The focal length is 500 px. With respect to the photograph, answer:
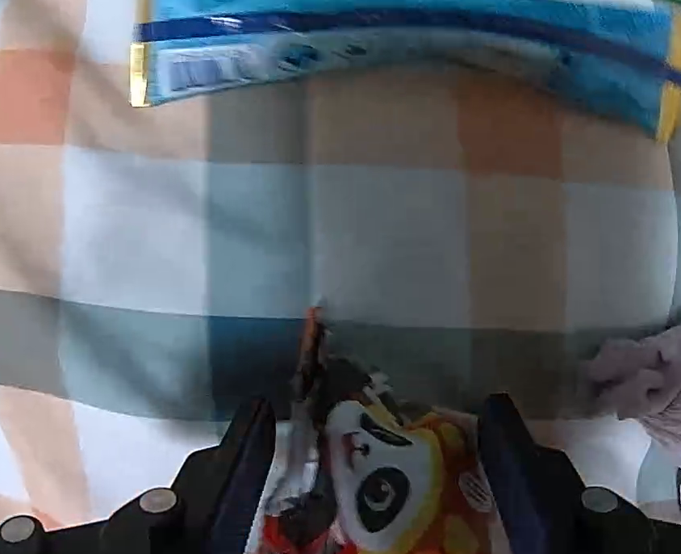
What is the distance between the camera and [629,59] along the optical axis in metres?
0.108

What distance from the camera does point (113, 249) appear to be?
11.6 cm

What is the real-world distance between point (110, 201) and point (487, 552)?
119mm

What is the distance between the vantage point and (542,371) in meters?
0.125

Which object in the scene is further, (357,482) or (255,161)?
(255,161)

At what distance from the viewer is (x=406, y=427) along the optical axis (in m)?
0.098

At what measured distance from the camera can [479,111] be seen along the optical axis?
116 millimetres

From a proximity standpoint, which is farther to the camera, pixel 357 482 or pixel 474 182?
pixel 474 182

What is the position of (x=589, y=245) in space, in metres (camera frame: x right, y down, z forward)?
(0.067, -0.009, 0.122)

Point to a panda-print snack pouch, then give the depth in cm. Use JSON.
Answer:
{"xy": [392, 526], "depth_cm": 8.7}

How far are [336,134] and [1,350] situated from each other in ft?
0.363

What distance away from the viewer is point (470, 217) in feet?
0.392

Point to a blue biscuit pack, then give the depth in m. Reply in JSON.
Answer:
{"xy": [408, 49], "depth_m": 0.111}

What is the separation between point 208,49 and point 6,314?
90mm

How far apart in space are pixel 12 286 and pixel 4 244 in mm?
12

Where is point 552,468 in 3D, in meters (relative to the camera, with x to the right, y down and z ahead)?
(0.037, 0.035, 0.078)

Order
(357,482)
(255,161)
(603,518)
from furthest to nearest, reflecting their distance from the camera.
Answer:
(255,161) > (357,482) > (603,518)

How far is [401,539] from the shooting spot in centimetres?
8.6

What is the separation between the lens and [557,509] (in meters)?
0.068

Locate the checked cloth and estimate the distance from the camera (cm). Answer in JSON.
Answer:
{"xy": [45, 227], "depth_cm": 11.4}
